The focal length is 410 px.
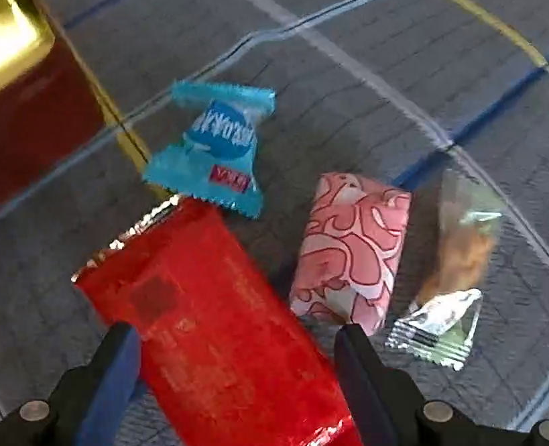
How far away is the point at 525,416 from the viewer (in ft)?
0.410

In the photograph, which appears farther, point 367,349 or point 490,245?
point 490,245

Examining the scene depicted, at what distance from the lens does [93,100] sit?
166mm

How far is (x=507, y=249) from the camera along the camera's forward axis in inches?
6.02

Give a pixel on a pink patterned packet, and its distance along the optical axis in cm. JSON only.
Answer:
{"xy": [349, 249], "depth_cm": 12.9}

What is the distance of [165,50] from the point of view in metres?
0.202

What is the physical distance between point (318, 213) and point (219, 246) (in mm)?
36

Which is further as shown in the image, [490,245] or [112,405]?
[490,245]

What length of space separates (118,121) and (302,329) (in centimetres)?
12.9

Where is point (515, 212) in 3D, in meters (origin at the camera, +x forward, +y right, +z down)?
(0.160, 0.106, -0.004)

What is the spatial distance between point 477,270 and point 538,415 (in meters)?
0.066

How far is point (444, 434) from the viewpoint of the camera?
6.8 cm

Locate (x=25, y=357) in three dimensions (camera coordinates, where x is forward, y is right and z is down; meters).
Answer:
(0.136, -0.098, 0.054)

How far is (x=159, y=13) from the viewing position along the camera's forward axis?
217 mm

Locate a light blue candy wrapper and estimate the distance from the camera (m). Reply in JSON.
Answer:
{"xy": [213, 153], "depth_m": 0.146}

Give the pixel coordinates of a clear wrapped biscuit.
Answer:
(454, 265)

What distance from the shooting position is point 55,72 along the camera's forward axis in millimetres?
138

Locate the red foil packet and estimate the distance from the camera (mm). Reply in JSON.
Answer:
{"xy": [222, 332], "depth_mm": 129}

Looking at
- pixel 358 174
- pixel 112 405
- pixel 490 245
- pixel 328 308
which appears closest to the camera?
pixel 112 405

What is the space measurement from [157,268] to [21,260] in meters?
0.070

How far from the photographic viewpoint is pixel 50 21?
0.148 metres
